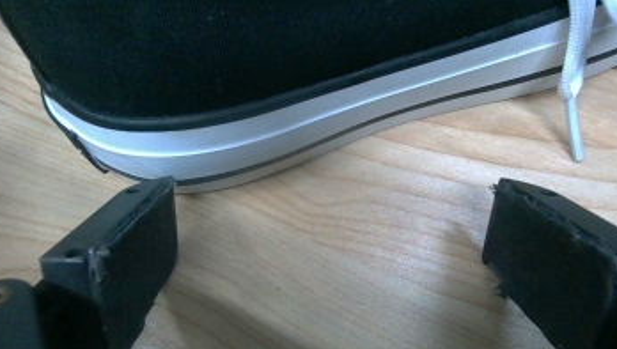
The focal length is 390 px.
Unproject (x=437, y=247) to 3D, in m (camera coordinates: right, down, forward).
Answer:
(0.034, 0.020, 0.105)

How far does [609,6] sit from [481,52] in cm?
2.9

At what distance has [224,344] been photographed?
0.091 metres

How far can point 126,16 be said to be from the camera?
0.221 ft

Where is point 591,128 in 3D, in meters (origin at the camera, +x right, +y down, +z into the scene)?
(0.089, -0.014, 0.125)

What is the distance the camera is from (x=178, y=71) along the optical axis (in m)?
0.076

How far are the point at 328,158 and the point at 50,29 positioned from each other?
75 mm

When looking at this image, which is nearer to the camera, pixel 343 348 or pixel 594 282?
pixel 594 282

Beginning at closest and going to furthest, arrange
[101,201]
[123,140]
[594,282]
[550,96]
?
1. [594,282]
2. [123,140]
3. [101,201]
4. [550,96]

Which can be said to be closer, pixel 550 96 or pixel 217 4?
pixel 217 4

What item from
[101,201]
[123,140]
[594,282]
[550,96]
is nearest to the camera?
[594,282]

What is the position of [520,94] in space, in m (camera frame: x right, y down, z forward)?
(0.068, -0.026, 0.127)

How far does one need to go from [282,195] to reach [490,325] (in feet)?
0.205

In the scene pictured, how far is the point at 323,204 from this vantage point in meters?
0.110

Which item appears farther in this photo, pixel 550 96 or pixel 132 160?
pixel 550 96

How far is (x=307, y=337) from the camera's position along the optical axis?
9.3 cm

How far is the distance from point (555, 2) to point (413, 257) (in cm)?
7.4

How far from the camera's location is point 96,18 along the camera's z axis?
67mm

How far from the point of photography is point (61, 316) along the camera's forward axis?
0.058 m

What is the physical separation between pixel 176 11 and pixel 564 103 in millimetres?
124

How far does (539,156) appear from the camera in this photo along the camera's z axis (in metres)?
0.120

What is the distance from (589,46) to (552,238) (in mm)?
72

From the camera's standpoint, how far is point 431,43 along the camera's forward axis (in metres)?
0.095
